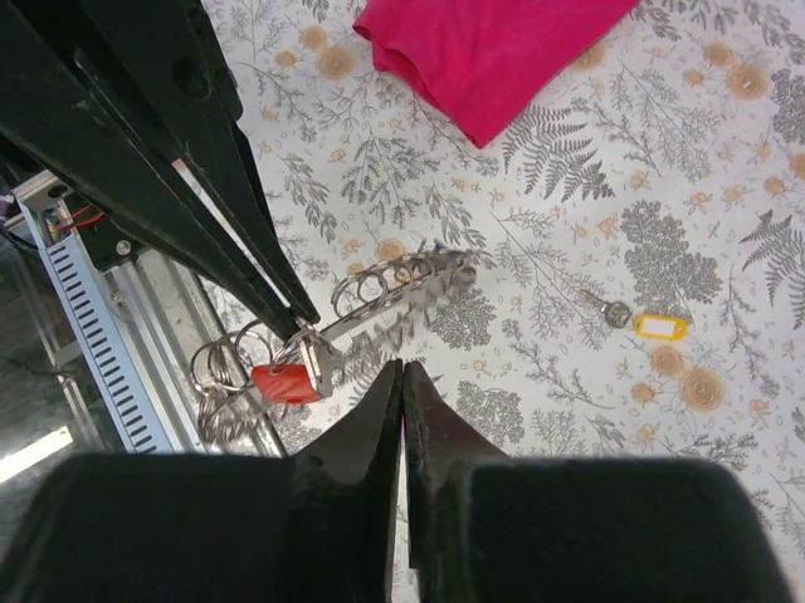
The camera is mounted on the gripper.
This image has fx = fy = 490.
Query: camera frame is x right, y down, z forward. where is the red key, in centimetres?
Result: (-4.1, 2.5, 16.2)
